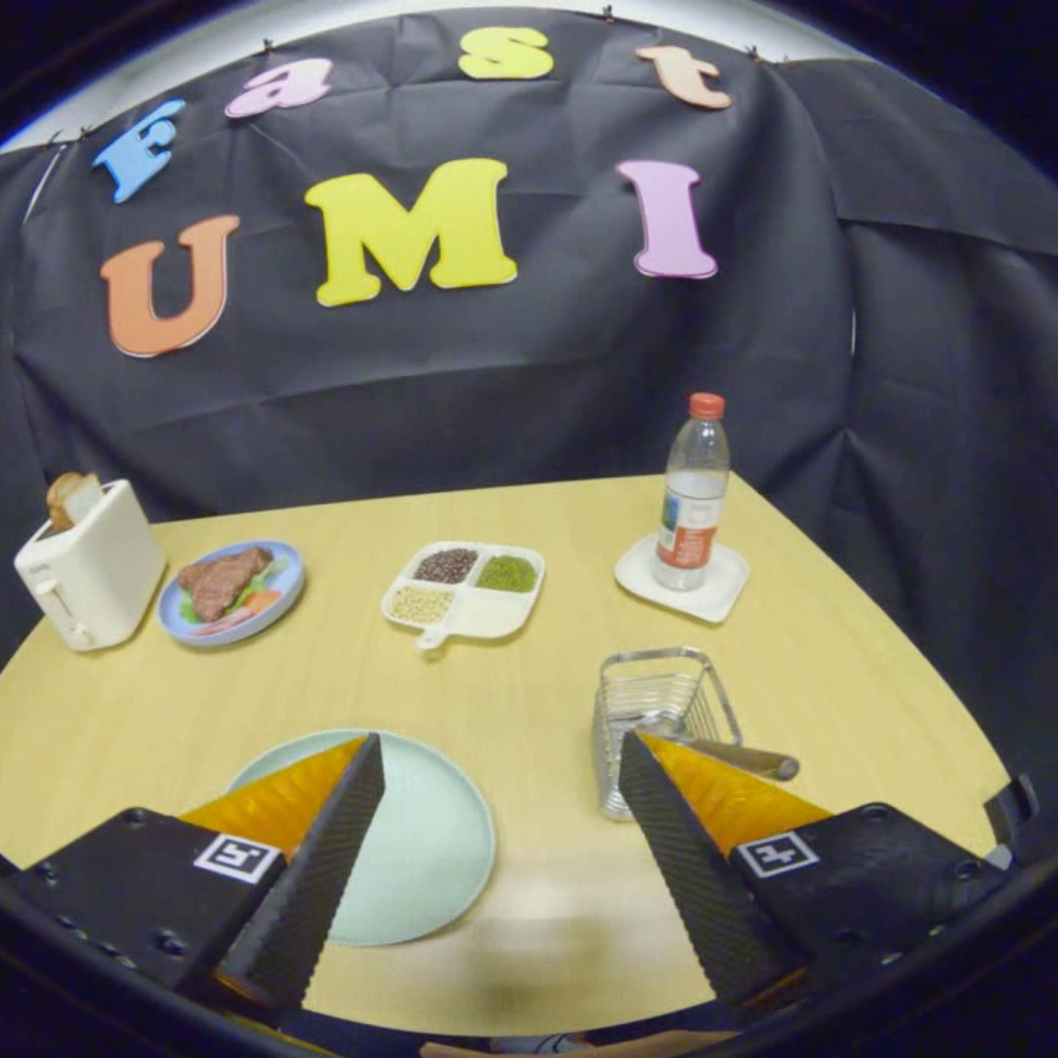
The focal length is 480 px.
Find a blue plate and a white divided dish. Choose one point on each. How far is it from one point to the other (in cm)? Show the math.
Blue plate: at (282, 581), depth ~ 51.6 cm
White divided dish: at (466, 594), depth ~ 49.0 cm
Gap across the image ~ 22.6 cm
Depth gap = 51.6 - 49.0 = 2.6 cm
Total distance = sqrt(gap across the image**2 + depth gap**2) = sqrt(22.6**2 + 2.6**2) = 22.7 cm
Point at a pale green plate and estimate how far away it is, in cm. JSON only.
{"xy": [434, 847], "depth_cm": 24.8}
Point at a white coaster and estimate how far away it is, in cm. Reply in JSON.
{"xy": [716, 597], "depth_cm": 47.3}
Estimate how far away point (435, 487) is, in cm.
87.4
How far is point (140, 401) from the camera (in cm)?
65.5
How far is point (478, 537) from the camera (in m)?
0.617
